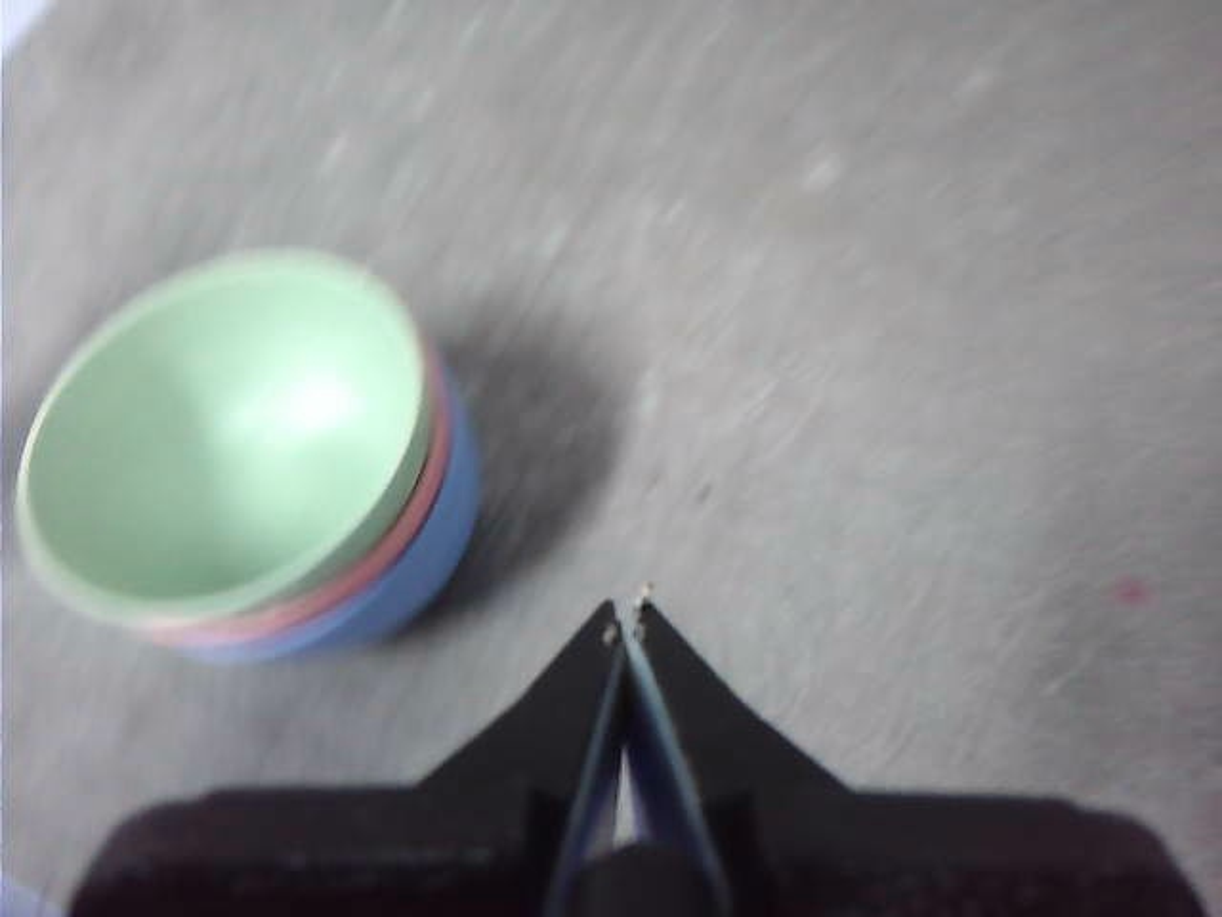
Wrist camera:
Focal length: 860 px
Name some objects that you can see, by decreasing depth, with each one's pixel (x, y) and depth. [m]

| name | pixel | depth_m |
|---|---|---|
| green bowl | [245, 430] | 0.382 |
| blue bowl | [432, 558] | 0.325 |
| pink bowl | [275, 618] | 0.282 |

